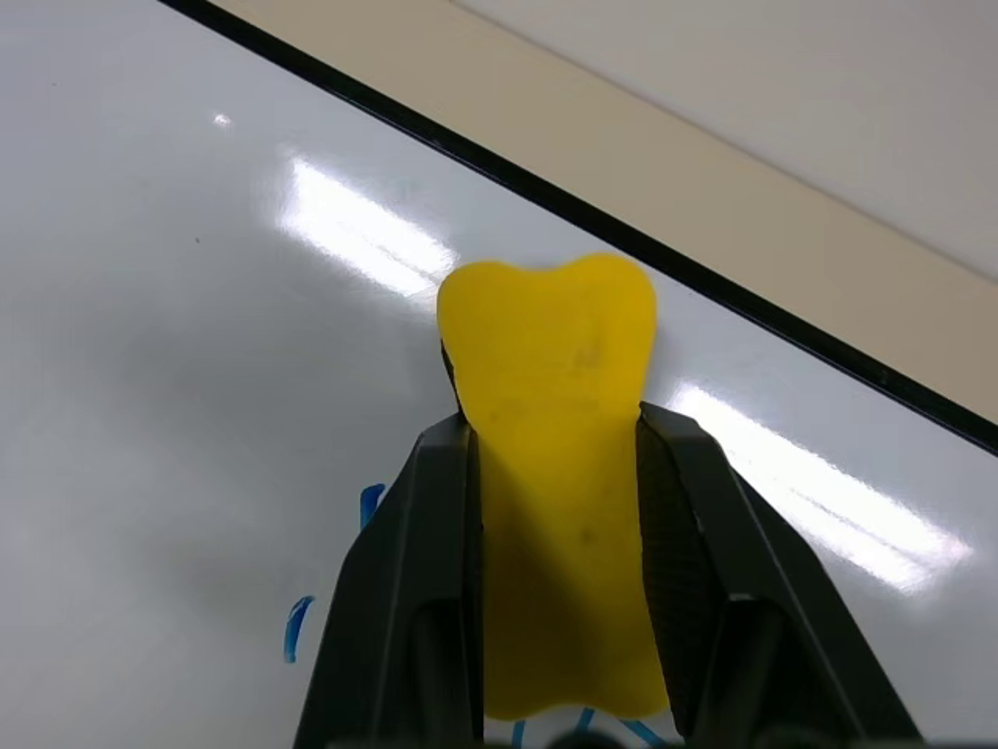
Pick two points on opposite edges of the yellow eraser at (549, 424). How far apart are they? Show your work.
Real span ≈ 6.6 cm
Edges: (545, 269), (558, 705)
Apparent span = sqrt((558 - 545)^2 + (705 - 269)^2) = 436 px
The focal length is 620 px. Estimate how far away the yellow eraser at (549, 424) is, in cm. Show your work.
Distance from the camera = focal length * real span / apparent span = 620 * 6.6 / 436 = 9.4 cm
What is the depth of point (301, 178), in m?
0.12
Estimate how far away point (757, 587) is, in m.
0.06
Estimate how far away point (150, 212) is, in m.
0.12
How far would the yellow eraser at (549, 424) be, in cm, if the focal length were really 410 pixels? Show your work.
Distance from the camera = focal length * real span / apparent span = 410 * 6.6 / 436 = 6.2 cm
